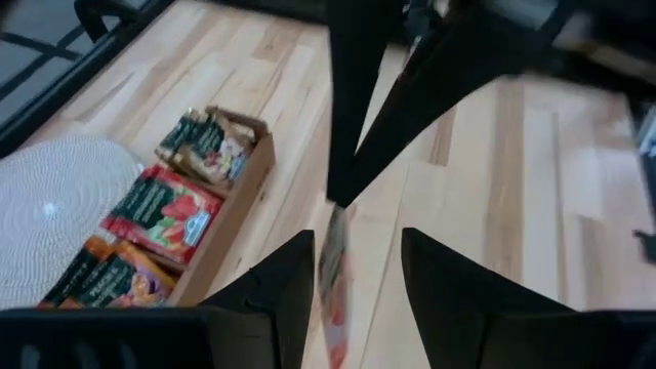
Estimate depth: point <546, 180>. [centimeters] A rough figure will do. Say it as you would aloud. thirty-nine centimetres
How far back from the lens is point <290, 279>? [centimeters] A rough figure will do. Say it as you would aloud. seven centimetres
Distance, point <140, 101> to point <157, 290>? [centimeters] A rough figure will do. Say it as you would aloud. twenty-eight centimetres
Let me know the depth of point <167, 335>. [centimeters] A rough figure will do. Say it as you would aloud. four centimetres
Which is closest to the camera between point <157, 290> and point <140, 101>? point <157, 290>
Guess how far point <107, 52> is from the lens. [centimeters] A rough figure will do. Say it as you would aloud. forty-seven centimetres
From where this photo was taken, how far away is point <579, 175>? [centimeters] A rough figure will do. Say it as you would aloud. forty centimetres
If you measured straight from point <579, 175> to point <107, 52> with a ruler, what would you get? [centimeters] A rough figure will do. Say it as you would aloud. sixty-five centimetres
